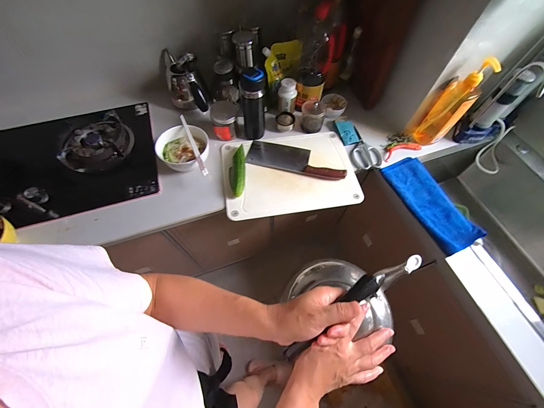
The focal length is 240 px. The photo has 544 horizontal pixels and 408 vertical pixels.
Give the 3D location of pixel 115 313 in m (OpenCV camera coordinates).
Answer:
(-0.172, 0.120, 0.261)

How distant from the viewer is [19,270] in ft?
0.67

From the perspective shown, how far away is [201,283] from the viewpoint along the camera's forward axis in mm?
367

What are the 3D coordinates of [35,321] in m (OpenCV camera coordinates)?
(-0.189, 0.094, 0.190)

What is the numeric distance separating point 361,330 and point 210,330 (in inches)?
9.25

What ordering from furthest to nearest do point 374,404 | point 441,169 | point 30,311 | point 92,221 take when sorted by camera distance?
point 374,404 > point 441,169 > point 92,221 > point 30,311

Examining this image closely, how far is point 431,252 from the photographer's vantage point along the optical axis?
99.5cm

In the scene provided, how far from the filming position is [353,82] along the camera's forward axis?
89.0 centimetres

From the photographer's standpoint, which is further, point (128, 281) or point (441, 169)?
point (441, 169)

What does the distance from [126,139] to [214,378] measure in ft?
2.44

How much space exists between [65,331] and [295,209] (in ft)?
1.77

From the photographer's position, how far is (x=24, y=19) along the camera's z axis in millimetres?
734

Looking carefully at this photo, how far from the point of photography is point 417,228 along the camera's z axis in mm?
1035

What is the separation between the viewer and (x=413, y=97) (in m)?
0.81

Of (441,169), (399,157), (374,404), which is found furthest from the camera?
(374,404)

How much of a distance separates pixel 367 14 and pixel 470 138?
1.737 feet

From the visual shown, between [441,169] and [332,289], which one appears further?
[441,169]

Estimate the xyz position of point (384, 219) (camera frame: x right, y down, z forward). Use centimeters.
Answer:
(52.6, 7.4, 110.9)

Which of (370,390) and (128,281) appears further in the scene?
(370,390)

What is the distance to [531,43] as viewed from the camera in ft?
2.15

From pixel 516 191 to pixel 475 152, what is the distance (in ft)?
0.92

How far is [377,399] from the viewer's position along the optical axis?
1050 millimetres

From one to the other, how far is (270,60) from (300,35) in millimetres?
133
